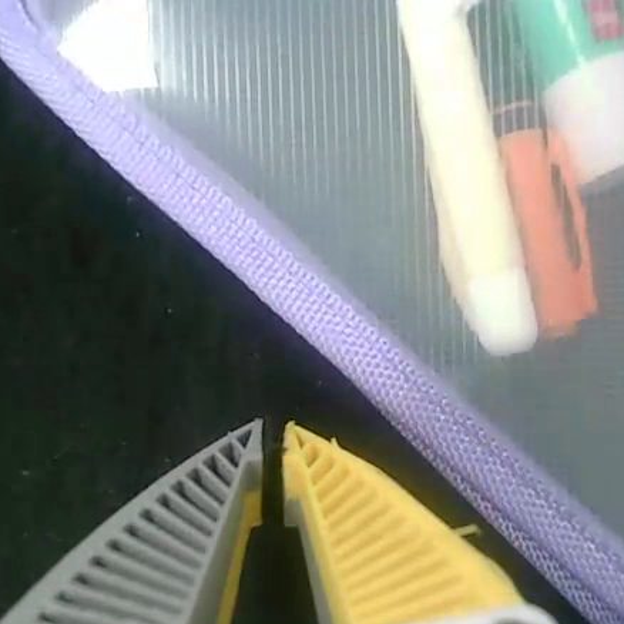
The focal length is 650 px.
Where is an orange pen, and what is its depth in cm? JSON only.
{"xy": [550, 214], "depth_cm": 14.6}
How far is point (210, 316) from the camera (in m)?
0.147
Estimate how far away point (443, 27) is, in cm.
15.1
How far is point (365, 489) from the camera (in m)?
0.112
